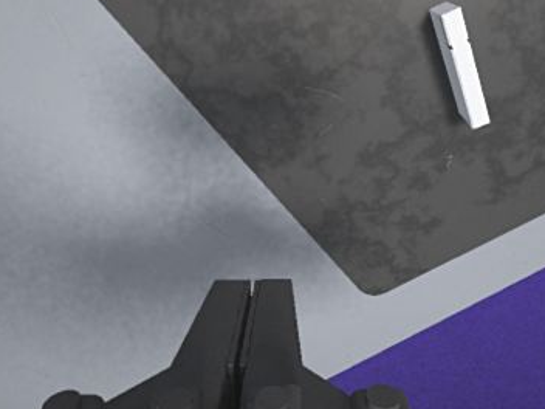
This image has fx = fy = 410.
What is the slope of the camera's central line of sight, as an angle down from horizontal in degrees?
58°.
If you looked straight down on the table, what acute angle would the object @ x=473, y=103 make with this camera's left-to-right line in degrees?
63°.
